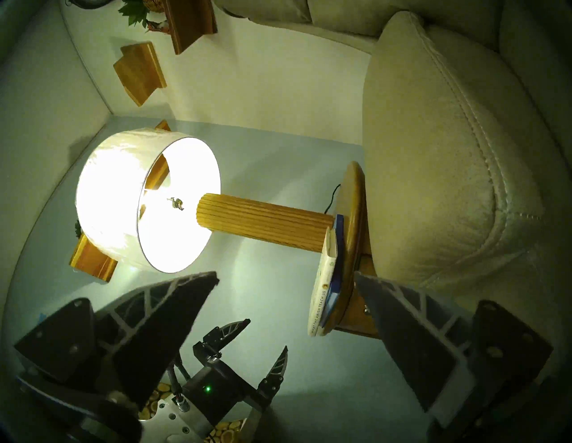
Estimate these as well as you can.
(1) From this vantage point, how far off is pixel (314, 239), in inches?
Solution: 24 in
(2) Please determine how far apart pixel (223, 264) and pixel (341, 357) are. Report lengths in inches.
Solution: 25 in
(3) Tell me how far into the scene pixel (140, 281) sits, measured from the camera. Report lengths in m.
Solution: 0.94 m
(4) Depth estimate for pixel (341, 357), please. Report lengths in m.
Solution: 0.78 m
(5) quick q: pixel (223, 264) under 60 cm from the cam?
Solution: no
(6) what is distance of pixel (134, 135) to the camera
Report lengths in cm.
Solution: 60 cm
